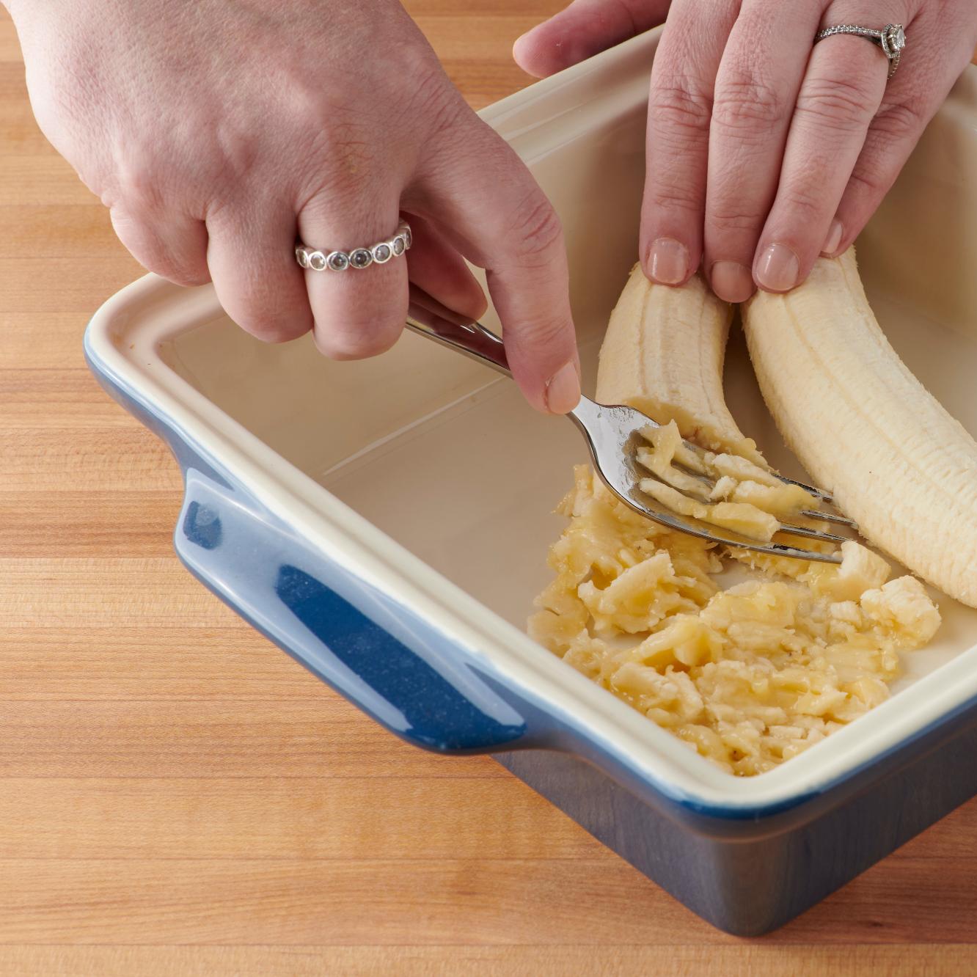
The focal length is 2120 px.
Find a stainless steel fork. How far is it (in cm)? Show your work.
Position in the image: (619, 438)
Endpoints: (408, 311), (835, 562)
Apparent span = √((835 − 408)² + (562 − 311)²) = 495 px
True span ≈ 10.5 cm
Depth = focal length × true span / apparent span = 2120 × 10.5 / 495 = 45.0 cm
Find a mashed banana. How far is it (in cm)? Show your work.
Position in the image: (717, 631)
Endpoints: (550, 557), (893, 675)
Apparent span = √((893 − 550)² + (675 − 557)²) = 363 px
True span ≈ 7.4 cm
Depth = focal length × true span / apparent span = 2120 × 7.4 / 363 = 43.2 cm
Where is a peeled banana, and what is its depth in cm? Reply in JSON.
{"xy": [902, 452], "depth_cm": 45.6}
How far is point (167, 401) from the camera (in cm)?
40.9
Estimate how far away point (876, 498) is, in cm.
45.6
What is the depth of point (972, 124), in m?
0.497
